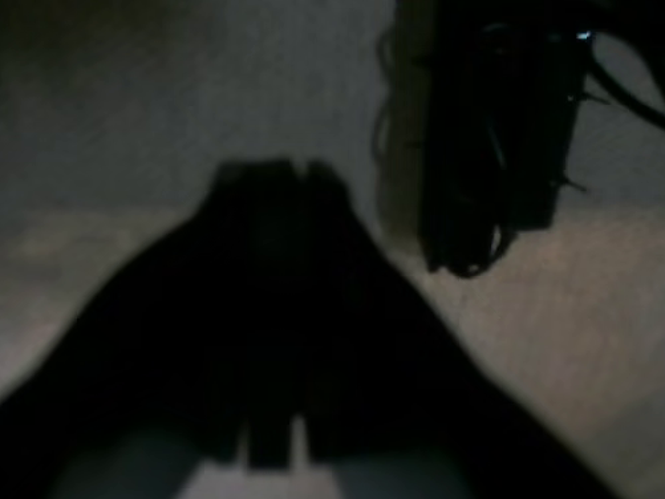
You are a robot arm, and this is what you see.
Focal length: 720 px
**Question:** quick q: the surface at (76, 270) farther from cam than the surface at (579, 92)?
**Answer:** Yep.

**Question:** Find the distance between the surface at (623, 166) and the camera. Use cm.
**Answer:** 73.4 centimetres.

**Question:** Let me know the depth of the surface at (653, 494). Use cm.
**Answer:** 105.1 centimetres.

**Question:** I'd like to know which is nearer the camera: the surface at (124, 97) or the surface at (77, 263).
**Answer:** The surface at (124, 97).

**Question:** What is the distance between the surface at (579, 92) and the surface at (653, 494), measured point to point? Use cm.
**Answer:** 69.3 centimetres.

